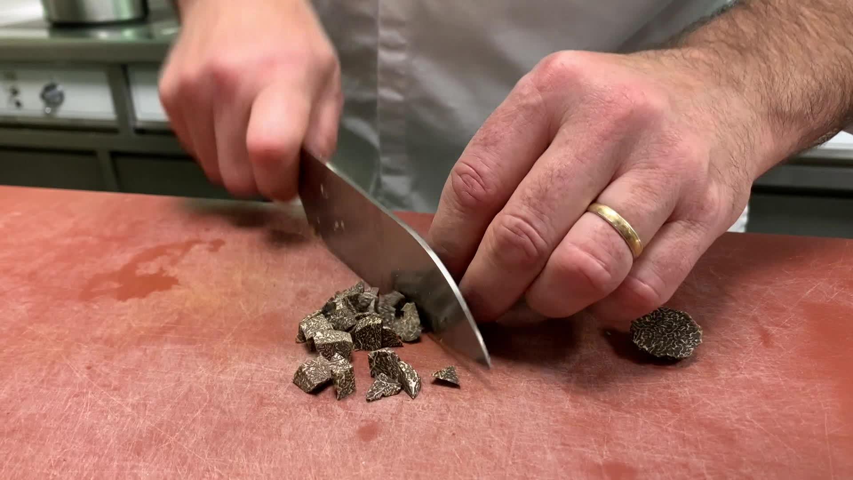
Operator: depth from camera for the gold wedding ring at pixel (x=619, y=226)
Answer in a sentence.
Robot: Along the camera's viewing axis, the gold wedding ring at pixel (x=619, y=226) is 23.6 cm out.
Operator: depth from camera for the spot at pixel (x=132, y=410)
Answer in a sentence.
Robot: Along the camera's viewing axis, the spot at pixel (x=132, y=410) is 24.0 cm out.
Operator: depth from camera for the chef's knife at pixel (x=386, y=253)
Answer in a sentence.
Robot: Along the camera's viewing axis, the chef's knife at pixel (x=386, y=253) is 28.5 cm out.
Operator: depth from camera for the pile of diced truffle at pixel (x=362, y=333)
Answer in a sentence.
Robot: Along the camera's viewing axis, the pile of diced truffle at pixel (x=362, y=333) is 26.5 cm out.
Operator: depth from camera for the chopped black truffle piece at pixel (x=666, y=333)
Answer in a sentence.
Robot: Along the camera's viewing axis, the chopped black truffle piece at pixel (x=666, y=333) is 25.9 cm out.
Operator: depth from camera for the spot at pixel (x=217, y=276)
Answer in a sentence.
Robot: Along the camera's viewing axis, the spot at pixel (x=217, y=276) is 30.6 cm out.
